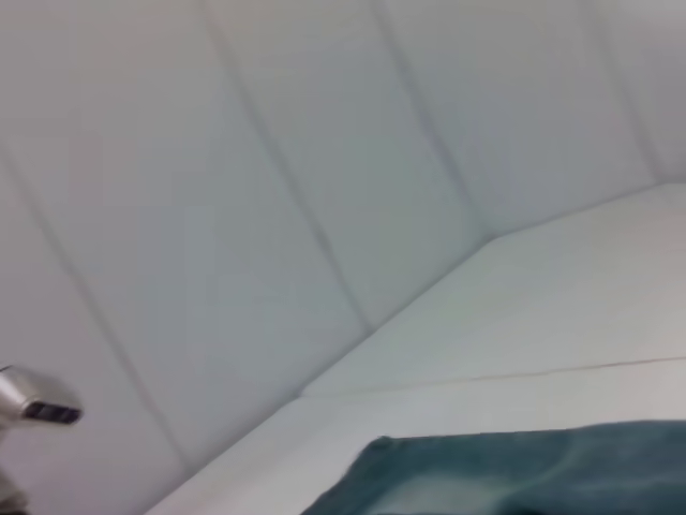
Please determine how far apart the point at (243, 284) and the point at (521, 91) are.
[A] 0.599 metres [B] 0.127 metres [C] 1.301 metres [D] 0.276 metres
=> [A] 0.599 metres
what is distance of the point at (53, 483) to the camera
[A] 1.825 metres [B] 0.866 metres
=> [B] 0.866 metres
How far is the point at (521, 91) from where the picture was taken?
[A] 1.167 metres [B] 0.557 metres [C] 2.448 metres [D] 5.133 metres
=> [A] 1.167 metres
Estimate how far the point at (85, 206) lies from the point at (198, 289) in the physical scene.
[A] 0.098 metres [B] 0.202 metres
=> [B] 0.202 metres
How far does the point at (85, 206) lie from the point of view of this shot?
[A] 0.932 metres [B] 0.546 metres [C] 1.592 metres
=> [A] 0.932 metres
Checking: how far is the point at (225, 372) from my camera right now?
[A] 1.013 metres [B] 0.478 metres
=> [A] 1.013 metres
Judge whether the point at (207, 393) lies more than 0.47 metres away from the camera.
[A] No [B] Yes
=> [B] Yes
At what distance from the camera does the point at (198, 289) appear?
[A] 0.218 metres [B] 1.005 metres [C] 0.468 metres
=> [B] 1.005 metres
